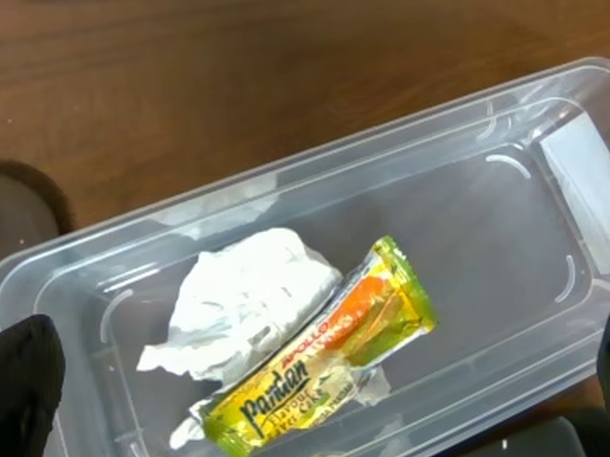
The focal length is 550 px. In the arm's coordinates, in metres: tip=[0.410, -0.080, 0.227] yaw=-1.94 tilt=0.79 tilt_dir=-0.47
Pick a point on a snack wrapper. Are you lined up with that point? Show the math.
Snack wrapper: pixel (378, 313)
Going straight down, the gripper lands at: (282, 363)
Offset right in the picture ≈ 0.049 m
Offset up in the picture ≈ 0.024 m
Picture right, in the arm's axes = (cos(yaw), sin(yaw)) = (cos(-1.94), sin(-1.94)) = (-0.361, -0.933)
Picture up, in the arm's axes = (-sin(yaw), cos(yaw)) = (0.933, -0.361)
Move = offset right * picture right + offset up * picture up = 0.049 * (-0.361, -0.933) + 0.024 * (0.933, -0.361) = (0.005, -0.054) m
New position = tip + move = (0.410, -0.080) + (0.005, -0.054) = (0.415, -0.134) m
Length of the move = sqrt(0.005^2 + (-0.054)^2) = 0.054 m
Lined up (within 0.02 m)? 0.054 >= 0.02, so no
